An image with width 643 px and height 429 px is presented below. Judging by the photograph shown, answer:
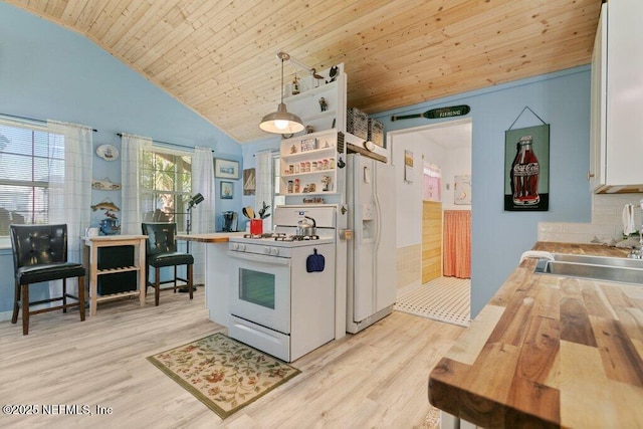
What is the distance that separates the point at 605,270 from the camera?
4.99 ft

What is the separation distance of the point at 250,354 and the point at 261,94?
3.14 metres

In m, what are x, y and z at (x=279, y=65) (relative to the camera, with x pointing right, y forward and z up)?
(-0.47, 3.39, 1.69)

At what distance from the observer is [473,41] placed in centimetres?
255

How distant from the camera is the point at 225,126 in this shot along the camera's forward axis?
5004 millimetres

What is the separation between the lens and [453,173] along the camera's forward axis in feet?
18.9

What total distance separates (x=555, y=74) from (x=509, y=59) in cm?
44

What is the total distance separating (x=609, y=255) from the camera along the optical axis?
182cm

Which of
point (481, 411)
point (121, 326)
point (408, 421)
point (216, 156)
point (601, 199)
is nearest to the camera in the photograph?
point (481, 411)

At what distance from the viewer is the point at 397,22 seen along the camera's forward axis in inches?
99.3

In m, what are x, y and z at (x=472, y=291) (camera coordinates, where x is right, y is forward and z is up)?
(1.58, 3.11, -0.81)

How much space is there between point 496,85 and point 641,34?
5.04 ft

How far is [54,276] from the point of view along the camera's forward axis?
2.97 metres

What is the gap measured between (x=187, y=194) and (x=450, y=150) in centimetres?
489

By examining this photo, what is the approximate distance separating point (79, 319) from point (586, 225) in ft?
16.4

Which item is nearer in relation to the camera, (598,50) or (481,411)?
(481,411)

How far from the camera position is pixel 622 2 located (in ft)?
5.05

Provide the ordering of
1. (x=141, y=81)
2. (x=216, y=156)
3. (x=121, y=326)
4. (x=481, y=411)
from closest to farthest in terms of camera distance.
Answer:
(x=481, y=411) → (x=121, y=326) → (x=141, y=81) → (x=216, y=156)

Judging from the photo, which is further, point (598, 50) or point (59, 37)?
point (59, 37)

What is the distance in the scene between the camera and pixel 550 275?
51.6 inches

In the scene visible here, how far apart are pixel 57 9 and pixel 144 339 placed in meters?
3.76

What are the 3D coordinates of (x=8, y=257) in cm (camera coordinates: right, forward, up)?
(-342, 327, -47)

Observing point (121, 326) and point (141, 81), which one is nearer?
point (121, 326)
